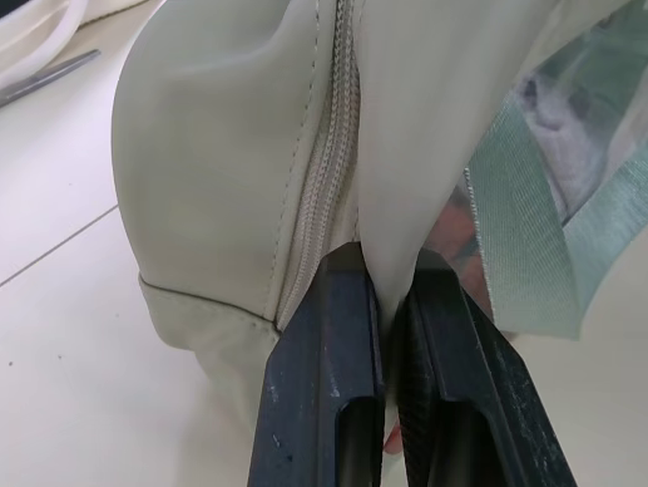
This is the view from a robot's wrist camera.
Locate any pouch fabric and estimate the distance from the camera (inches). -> (386, 285), 3.1 inches
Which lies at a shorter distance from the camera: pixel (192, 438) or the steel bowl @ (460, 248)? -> I can't answer that: there isn't a steel bowl in the photo.
